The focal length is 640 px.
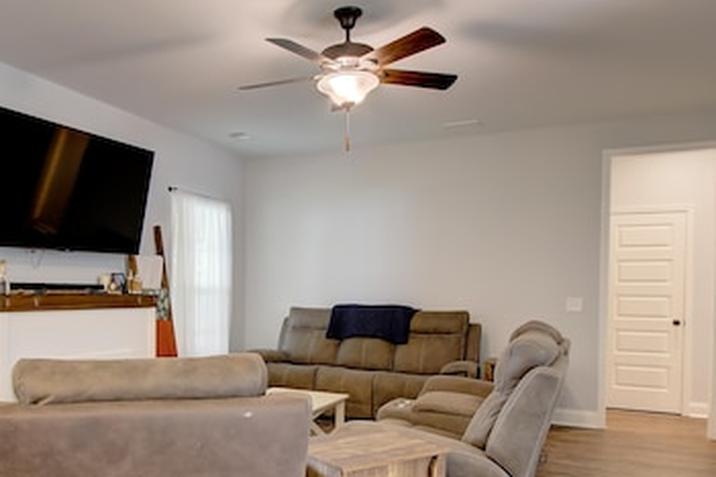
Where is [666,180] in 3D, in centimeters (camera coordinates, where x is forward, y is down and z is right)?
(685, -53, 298)

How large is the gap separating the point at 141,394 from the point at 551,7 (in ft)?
9.55

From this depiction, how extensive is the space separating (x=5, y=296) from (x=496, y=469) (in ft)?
9.38

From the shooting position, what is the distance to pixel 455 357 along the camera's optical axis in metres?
5.70

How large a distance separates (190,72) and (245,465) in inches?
129

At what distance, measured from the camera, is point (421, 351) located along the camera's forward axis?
18.9 feet

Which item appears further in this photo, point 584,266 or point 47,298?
point 584,266

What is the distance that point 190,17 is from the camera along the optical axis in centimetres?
349

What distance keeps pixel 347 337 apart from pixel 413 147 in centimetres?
198

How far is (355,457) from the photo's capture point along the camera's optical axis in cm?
210

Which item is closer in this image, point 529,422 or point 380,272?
point 529,422

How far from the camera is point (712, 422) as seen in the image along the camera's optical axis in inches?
215

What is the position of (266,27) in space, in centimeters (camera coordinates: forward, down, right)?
(365, -116, -53)

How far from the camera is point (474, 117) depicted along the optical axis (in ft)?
18.5

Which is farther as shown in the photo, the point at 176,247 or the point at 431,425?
the point at 176,247

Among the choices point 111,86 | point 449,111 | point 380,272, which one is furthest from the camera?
point 380,272

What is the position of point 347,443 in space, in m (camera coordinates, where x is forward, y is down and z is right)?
(2.30, 0.75, -0.04)

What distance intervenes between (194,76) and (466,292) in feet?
10.7

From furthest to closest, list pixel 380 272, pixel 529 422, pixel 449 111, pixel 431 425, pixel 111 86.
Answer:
pixel 380 272, pixel 449 111, pixel 111 86, pixel 431 425, pixel 529 422

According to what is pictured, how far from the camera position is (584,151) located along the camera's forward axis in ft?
19.7

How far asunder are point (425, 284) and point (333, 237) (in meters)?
1.10

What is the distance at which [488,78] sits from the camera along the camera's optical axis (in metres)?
4.66

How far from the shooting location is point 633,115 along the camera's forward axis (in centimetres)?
572
